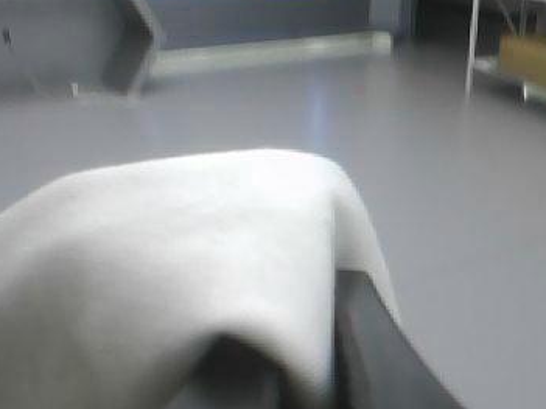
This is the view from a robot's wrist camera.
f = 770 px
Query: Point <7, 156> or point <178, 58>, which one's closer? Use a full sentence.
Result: Point <178, 58> and point <7, 156> differ in depth, and the closer of them is point <7, 156>.
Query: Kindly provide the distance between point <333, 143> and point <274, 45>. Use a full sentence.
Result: The actual distance between point <333, 143> and point <274, 45> is close to 1.8m.
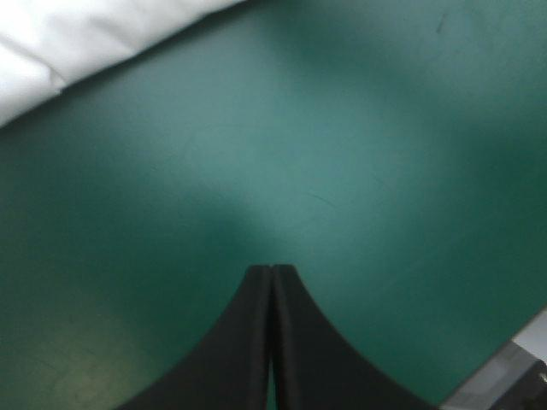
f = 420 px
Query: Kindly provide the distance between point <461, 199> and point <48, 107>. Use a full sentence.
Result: The actual distance between point <461, 199> and point <48, 107> is close to 0.3m.
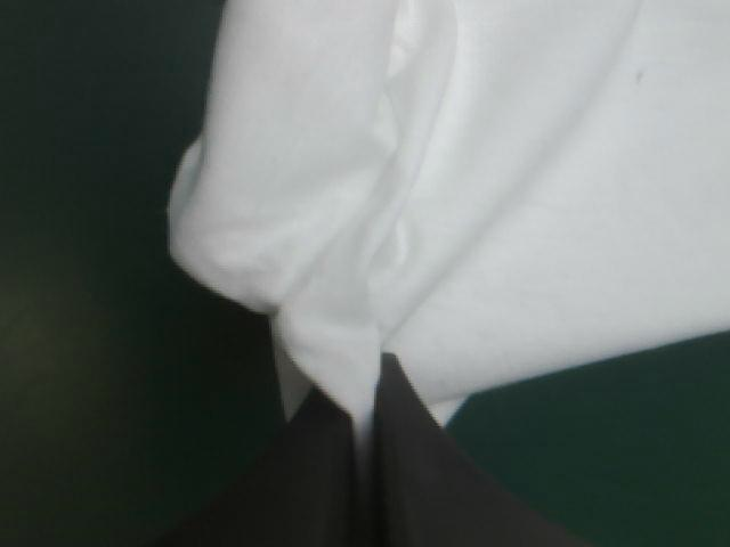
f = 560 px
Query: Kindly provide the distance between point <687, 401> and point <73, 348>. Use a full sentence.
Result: The actual distance between point <687, 401> and point <73, 348> is close to 0.2m.
